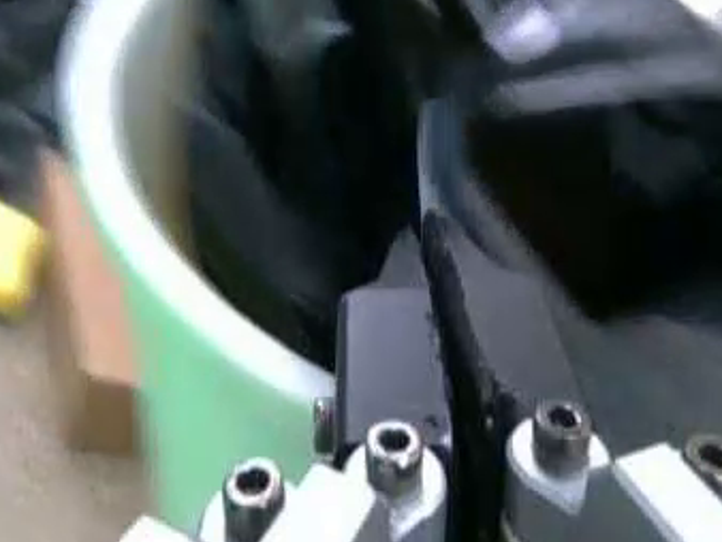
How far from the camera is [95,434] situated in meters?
0.57

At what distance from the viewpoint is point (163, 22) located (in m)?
0.25

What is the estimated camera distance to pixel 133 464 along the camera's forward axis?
0.59 metres

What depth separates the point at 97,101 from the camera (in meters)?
0.20

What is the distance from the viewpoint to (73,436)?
0.56 metres

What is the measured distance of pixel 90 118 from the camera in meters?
0.20
